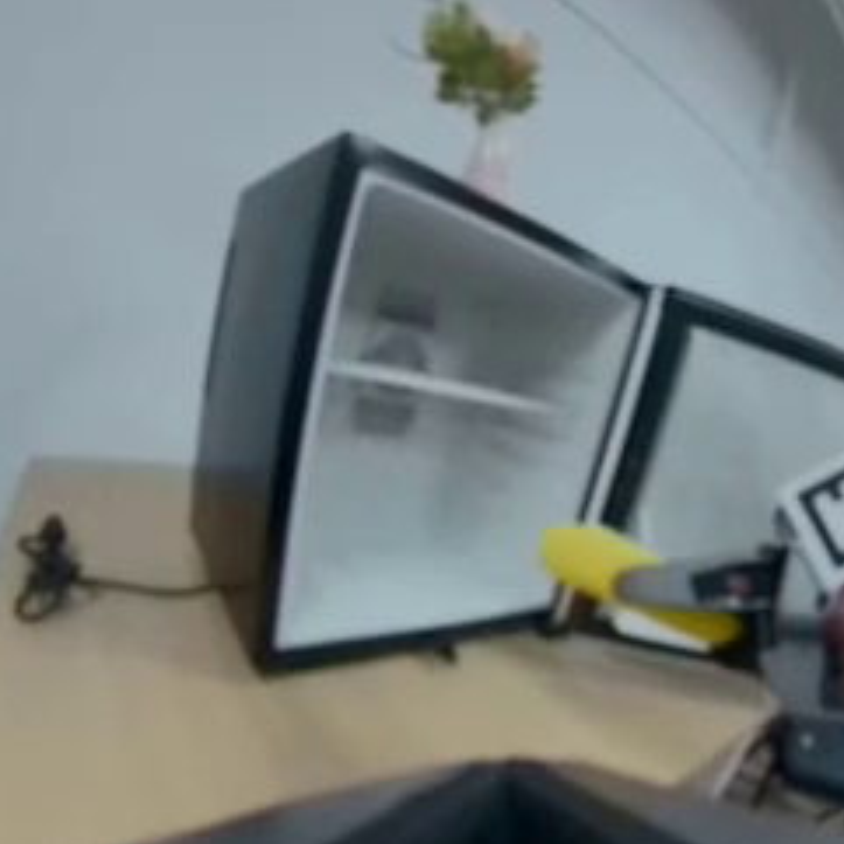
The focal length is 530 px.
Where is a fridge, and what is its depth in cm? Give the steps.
Pixel: (642, 390)
Edge pixels: (435, 646), (605, 262)
Size in the image = √((605 - 435)² + (646 - 262)²) = 420 px
Actual size ≈ 46.9 cm
Depth = focal length × actual size / size in the image = 530 × 46.9 / 420 = 59.2 cm
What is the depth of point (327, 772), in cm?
39.4
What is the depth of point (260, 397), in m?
0.427
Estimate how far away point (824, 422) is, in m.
0.598
